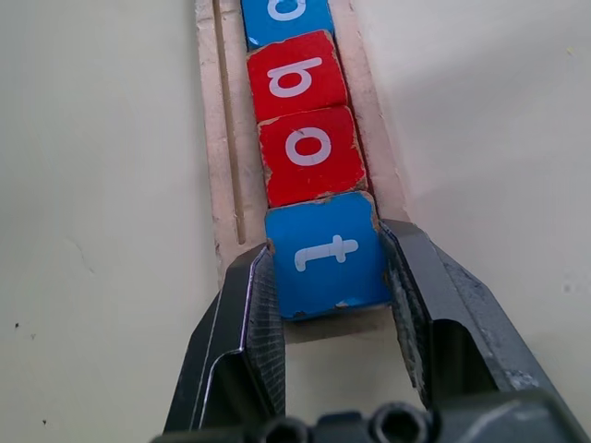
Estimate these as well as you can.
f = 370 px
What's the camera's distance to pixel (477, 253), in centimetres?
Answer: I'd say 11.1 centimeters.
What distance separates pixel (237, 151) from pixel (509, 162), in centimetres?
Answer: That's roughly 9.1 centimeters.
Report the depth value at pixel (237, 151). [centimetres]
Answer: Pixel (237, 151) sits about 12.6 centimeters away.
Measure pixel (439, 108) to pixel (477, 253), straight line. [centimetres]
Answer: Close to 5.2 centimeters.
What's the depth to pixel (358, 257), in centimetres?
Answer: Approximately 9.3 centimeters.
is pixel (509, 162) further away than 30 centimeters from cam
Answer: nope
